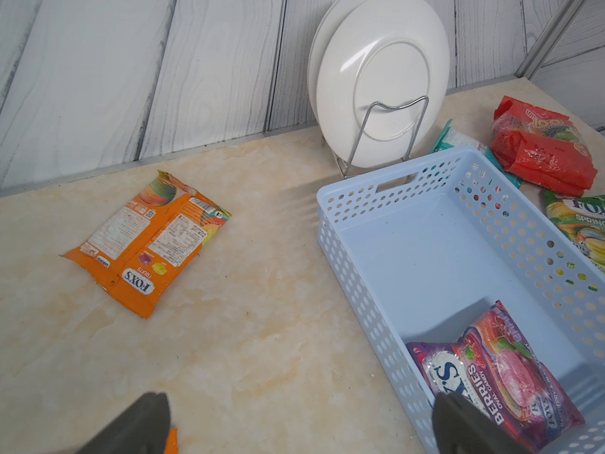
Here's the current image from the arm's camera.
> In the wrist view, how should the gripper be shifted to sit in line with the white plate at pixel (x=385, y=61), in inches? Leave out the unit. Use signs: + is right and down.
(4.5, -4.3)
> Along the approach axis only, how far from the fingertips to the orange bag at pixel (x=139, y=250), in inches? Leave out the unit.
9.5
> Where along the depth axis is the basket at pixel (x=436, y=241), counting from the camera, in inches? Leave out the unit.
15.9
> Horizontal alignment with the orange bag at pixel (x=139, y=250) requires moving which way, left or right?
left
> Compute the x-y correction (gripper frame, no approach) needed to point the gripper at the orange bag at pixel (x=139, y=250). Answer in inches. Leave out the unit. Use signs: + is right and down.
(-7.4, 3.3)
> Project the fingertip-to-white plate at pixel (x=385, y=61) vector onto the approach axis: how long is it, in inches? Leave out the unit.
13.2
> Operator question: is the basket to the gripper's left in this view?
No.
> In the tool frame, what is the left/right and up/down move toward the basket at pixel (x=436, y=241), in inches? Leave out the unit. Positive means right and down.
(8.1, 3.9)
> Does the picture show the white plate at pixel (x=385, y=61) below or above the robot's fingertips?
Above.
